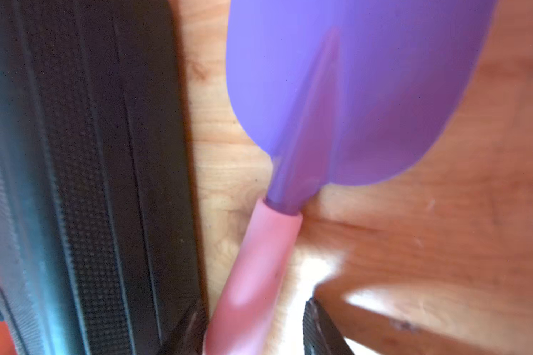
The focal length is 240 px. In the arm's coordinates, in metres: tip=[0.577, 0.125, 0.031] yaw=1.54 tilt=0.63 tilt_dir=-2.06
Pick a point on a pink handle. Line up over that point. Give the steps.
Pink handle: at (245, 309)
Where the gripper would land: (256, 314)
Offset right in the image ≈ 0.003 m
Offset up in the image ≈ 0.011 m
Image right, in the arm's axes = (cos(yaw), sin(yaw)) = (cos(1.54), sin(1.54)) = (0.031, 1.000)
Image up, in the arm's axes = (-sin(yaw), cos(yaw)) = (-1.000, 0.031)
Move = offset right × image right + offset up × image up = 0.003 × (0.031, 1.000) + 0.011 × (-1.000, 0.031) = (-0.011, 0.003) m
Target = tip + move = (0.577, 0.125) + (-0.011, 0.003) = (0.566, 0.128) m
Length of the move = √((-0.011)² + 0.003²) = 0.011 m
Lined up already (within 0.02 m)? 0.011 < 0.02, so yes
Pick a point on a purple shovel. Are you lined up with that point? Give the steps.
Purple shovel: at (354, 47)
Where the gripper would land: (256, 314)
Offset right in the image ≈ 0.028 m
Offset up in the image ≈ 0.088 m
Image right, in the arm's axes = (cos(yaw), sin(yaw)) = (cos(1.54), sin(1.54)) = (0.031, 1.000)
Image up, in the arm's axes = (-sin(yaw), cos(yaw)) = (-1.000, 0.031)
Move = offset right × image right + offset up × image up = 0.028 × (0.031, 1.000) + 0.088 × (-1.000, 0.031) = (-0.087, 0.031) m
Target = tip + move = (0.577, 0.125) + (-0.087, 0.031) = (0.490, 0.156) m
Length of the move = √((-0.087)² + 0.031²) = 0.092 m
Lined up (within 0.02 m)? 0.092 ≥ 0.02, so no
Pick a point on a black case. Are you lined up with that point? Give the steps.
Black case: at (52, 114)
Where the gripper would land: (256, 314)
Offset right in the image ≈ -0.050 m
Offset up in the image ≈ 0.070 m
Image right, in the arm's axes = (cos(yaw), sin(yaw)) = (cos(1.54), sin(1.54)) = (0.031, 1.000)
Image up, in the arm's axes = (-sin(yaw), cos(yaw)) = (-1.000, 0.031)
Move = offset right × image right + offset up × image up = -0.050 × (0.031, 1.000) + 0.070 × (-1.000, 0.031) = (-0.072, -0.048) m
Target = tip + move = (0.577, 0.125) + (-0.072, -0.048) = (0.505, 0.077) m
Length of the move = √((-0.072)² + (-0.048)²) = 0.087 m
Lined up (within 0.02 m)? 0.087 ≥ 0.02, so no
